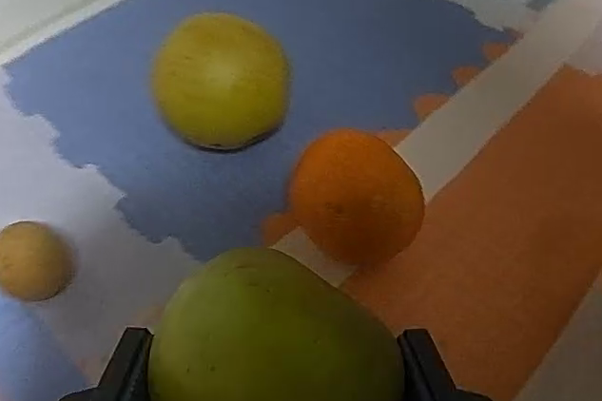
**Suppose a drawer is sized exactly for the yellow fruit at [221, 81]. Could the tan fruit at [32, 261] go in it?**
yes

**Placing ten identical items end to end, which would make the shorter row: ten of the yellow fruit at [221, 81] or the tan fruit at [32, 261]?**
the tan fruit

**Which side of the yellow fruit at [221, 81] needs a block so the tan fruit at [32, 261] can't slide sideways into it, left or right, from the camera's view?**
left

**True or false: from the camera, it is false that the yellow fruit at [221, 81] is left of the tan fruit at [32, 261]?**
true

